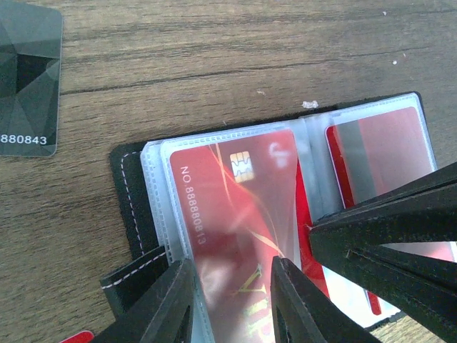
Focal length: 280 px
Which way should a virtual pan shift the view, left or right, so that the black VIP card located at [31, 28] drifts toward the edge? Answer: right
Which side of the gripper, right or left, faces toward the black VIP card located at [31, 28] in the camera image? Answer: left
